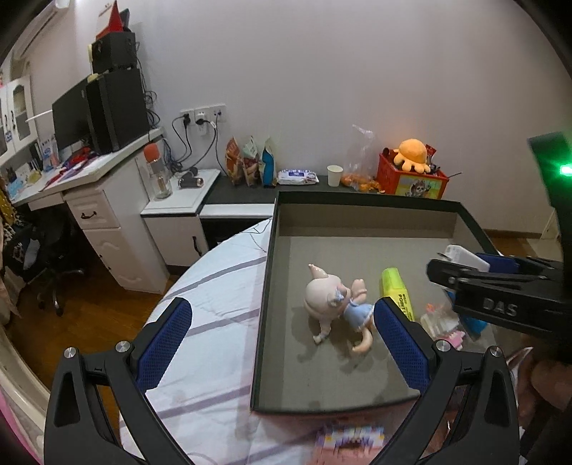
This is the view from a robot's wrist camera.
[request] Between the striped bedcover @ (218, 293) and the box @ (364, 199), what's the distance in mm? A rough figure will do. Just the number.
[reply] 209
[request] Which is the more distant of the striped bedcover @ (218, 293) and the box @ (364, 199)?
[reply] box
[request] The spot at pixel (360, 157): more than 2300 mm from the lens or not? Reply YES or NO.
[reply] NO.
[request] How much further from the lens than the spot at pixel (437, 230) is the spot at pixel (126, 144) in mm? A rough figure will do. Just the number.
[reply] 466
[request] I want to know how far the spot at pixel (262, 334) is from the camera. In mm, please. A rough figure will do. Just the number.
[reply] 141
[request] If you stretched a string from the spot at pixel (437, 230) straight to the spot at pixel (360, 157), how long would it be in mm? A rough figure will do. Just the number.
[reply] 766
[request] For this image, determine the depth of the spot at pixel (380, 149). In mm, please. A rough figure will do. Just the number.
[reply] 986
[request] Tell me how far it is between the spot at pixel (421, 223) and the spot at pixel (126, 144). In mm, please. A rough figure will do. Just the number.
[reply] 1079
